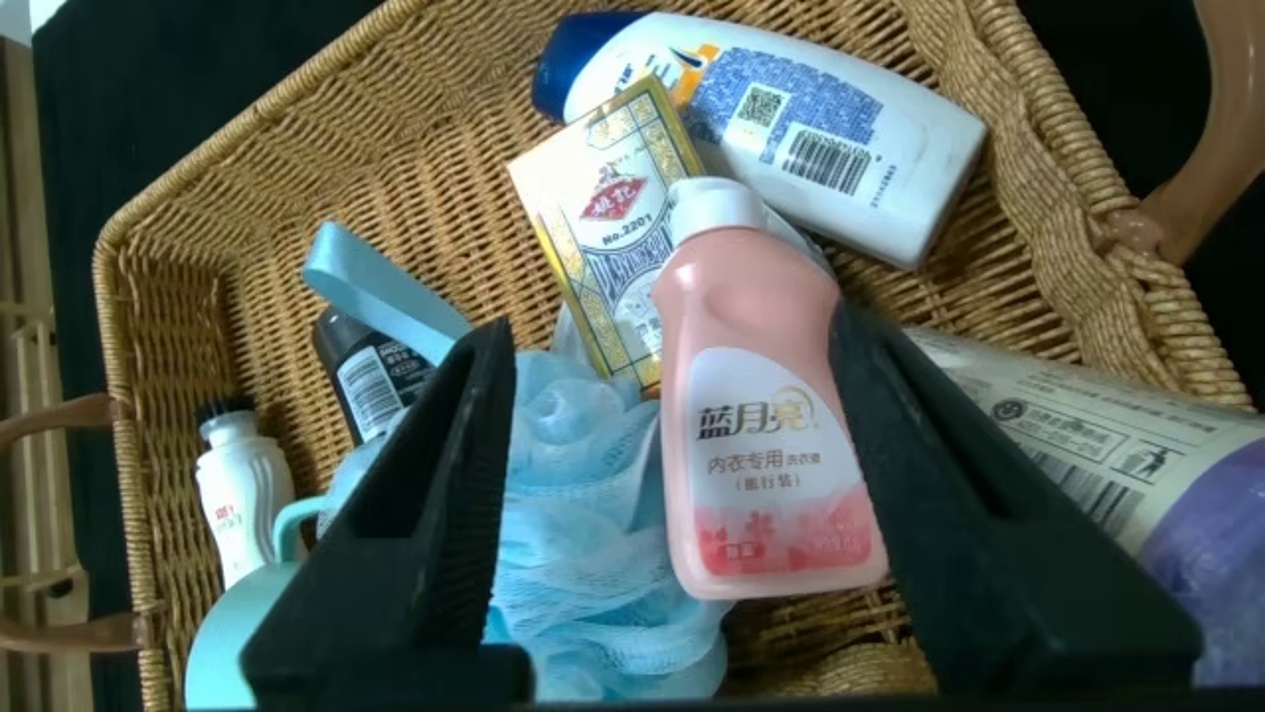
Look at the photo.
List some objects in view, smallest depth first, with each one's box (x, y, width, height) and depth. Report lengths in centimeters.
1. pink detergent bottle: [652, 178, 235, 421]; 15.2 cm
2. white lotion bottle: [534, 12, 452, 257]; 20.7 cm
3. black bottle: [312, 307, 123, 138]; 26.3 cm
4. small white bottle: [196, 398, 99, 191]; 31.0 cm
5. wicker basket: [95, 0, 1152, 710]; 32.8 cm

